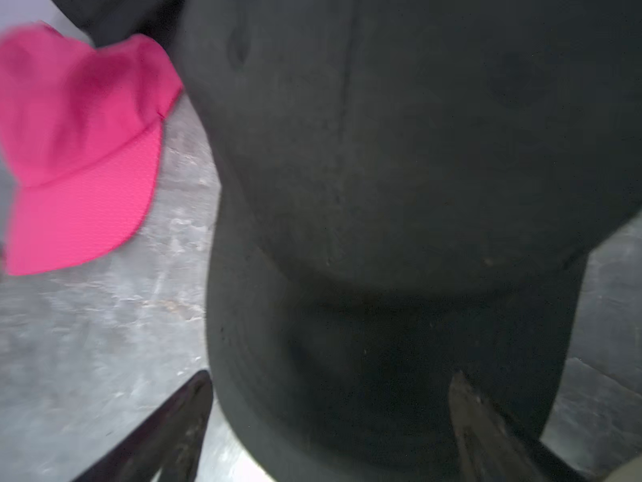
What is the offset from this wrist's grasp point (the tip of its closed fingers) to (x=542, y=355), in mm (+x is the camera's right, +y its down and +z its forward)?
(106, 4, 34)

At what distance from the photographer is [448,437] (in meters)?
0.122

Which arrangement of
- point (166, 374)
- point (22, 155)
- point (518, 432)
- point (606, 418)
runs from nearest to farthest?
1. point (518, 432)
2. point (606, 418)
3. point (166, 374)
4. point (22, 155)

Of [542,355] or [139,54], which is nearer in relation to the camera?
[542,355]

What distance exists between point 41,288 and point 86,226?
0.246ft

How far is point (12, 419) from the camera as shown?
22.0 centimetres

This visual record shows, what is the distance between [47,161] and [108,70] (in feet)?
0.290

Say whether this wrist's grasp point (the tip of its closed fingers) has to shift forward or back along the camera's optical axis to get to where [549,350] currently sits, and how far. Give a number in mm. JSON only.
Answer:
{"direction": "forward", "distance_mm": 35}

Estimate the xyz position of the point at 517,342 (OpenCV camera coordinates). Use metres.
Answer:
(0.098, 0.047, 0.132)

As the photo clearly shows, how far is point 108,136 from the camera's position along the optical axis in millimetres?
234

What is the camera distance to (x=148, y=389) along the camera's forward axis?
0.631 ft

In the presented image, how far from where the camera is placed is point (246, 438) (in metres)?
0.146

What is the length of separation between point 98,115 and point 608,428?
0.374 metres

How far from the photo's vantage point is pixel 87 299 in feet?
0.747

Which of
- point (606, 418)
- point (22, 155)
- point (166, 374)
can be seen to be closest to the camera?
point (606, 418)

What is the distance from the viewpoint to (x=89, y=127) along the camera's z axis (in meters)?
0.225

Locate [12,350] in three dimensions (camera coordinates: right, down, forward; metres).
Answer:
(-0.261, 0.086, 0.238)

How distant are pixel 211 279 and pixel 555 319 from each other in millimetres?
195

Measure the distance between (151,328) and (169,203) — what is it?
0.302 ft

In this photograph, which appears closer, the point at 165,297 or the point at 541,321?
the point at 541,321

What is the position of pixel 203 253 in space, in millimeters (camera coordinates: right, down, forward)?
(-88, 9, 206)

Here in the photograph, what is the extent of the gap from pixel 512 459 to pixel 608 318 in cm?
11.7

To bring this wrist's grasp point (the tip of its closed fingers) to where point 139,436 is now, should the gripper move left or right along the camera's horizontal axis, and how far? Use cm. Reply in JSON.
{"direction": "left", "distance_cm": 4.7}

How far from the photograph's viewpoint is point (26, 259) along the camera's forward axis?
0.782 feet

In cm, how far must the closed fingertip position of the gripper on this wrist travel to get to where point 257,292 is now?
7.9

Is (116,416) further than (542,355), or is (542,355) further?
(116,416)

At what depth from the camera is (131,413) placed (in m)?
0.192
